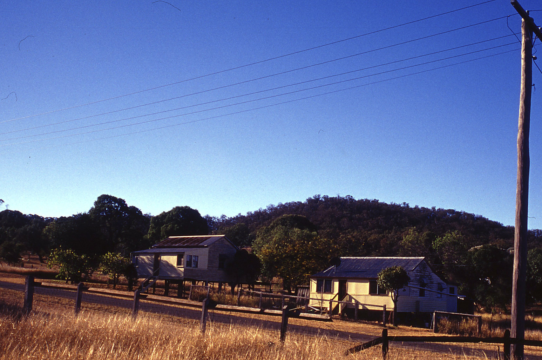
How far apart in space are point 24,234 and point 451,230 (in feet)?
187

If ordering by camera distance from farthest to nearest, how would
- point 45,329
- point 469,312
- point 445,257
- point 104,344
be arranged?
point 445,257 > point 469,312 > point 45,329 > point 104,344

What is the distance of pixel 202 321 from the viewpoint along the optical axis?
33.7 ft

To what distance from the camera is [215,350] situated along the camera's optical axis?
724 cm

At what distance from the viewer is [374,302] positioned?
34.9 m

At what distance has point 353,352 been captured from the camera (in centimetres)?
693

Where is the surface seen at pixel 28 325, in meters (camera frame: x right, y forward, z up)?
(-4.73, 9.38, -2.85)

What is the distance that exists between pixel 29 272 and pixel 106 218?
25.2 m

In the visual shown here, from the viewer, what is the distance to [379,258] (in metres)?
38.8

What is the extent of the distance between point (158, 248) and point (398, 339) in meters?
39.8

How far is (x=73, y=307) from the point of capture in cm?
1848

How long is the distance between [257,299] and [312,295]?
731cm

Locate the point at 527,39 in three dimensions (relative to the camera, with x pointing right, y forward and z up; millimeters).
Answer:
(5187, 9528, 2822)

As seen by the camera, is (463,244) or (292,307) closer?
(292,307)

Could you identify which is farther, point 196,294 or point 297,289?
point 297,289

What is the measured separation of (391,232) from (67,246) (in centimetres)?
4332

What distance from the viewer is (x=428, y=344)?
1577 cm

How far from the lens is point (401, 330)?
2342cm

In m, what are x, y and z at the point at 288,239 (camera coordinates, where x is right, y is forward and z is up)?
(1.97, 51.28, -6.57)

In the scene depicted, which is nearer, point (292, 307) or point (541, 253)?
point (292, 307)

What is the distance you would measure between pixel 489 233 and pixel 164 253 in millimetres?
48800

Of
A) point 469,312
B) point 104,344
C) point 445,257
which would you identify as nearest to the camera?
point 104,344

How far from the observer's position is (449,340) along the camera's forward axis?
621 cm
